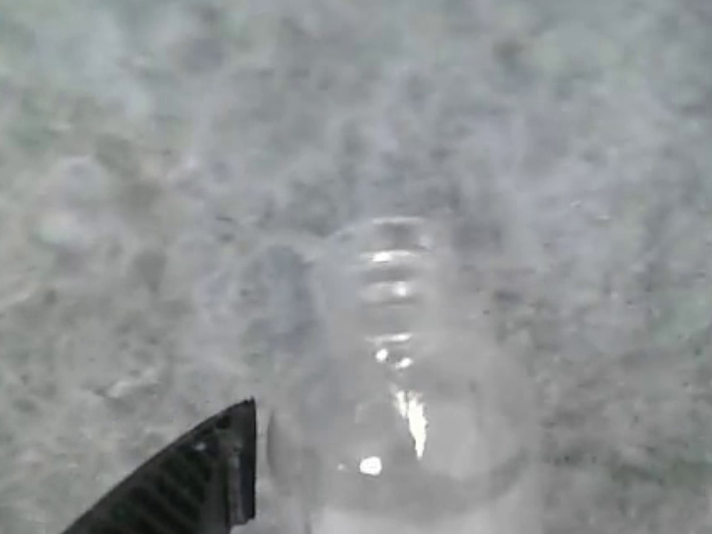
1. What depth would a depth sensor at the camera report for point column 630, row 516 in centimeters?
16.2 cm
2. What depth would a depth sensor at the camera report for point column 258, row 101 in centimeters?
12.3 cm
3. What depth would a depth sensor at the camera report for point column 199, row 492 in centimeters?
10.9 cm
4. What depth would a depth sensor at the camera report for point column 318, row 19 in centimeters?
11.9 cm
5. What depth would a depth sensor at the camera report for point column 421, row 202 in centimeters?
13.2 cm
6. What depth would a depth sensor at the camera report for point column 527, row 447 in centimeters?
15.0 cm
